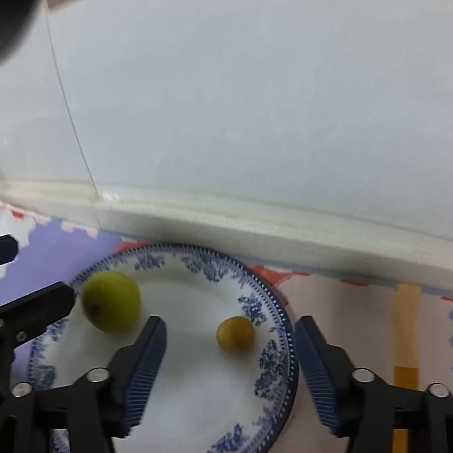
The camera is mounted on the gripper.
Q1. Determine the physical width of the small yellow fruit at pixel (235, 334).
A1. Approx. 2.7 centimetres.

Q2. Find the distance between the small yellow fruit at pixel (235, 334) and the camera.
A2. Approx. 18.7 centimetres.

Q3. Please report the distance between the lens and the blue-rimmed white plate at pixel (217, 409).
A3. Approx. 16.7 centimetres.

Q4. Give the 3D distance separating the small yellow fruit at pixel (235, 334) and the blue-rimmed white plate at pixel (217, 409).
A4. Approx. 5.6 centimetres.

